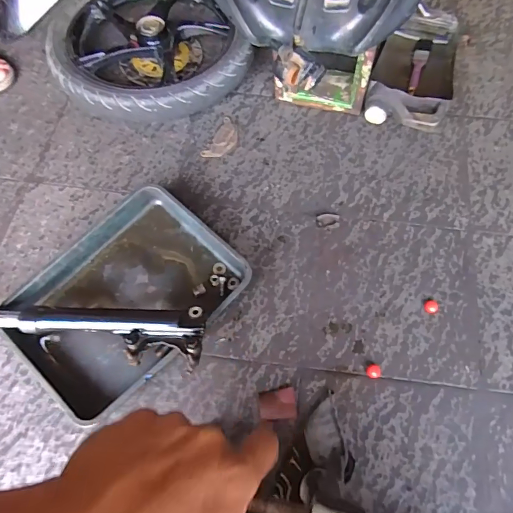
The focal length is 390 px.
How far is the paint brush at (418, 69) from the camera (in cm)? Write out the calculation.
Edges: (425, 40), (410, 94)
Physical size across the view ~ 13.4 cm
Size in pixels = sqrt((425 - 410)**2 + (94 - 40)**2) = 56 px
Depth = focal length * physical size / size in pixels = 390 * 13.4 / 56 = 93.3 cm
